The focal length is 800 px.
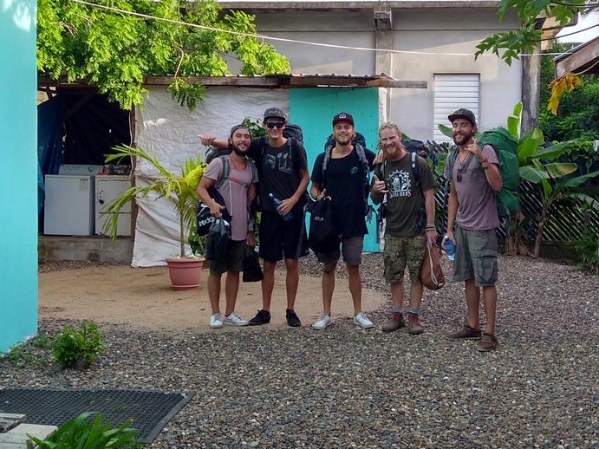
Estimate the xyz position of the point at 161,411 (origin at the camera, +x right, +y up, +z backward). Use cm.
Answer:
(-83, -112, -491)

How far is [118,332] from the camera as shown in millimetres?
7088

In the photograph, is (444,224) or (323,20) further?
(323,20)

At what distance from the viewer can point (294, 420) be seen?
4653 millimetres

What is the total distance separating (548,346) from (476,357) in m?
0.75

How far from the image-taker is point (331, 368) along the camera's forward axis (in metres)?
5.68

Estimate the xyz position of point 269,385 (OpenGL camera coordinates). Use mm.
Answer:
(-198, -1060, -5345)

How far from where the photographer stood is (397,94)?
1578cm

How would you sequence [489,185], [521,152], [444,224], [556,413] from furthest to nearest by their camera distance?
[521,152]
[444,224]
[489,185]
[556,413]

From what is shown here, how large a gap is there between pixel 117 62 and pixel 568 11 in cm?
624

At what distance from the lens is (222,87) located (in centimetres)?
1091

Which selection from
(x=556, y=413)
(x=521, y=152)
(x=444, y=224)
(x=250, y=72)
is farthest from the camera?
(x=250, y=72)

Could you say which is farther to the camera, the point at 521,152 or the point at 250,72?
the point at 250,72

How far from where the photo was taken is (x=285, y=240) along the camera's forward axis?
676 cm

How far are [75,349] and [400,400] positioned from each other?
2386mm

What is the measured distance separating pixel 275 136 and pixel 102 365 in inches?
90.8

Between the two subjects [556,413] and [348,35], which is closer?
[556,413]

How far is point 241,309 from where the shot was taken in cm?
813

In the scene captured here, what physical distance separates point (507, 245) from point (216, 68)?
17.3ft

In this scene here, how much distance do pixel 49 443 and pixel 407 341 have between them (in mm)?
3459

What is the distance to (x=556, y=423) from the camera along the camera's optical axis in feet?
15.0

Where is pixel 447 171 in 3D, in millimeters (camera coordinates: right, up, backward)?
(1219, 439, -6519)

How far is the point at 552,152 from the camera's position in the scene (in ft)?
36.7
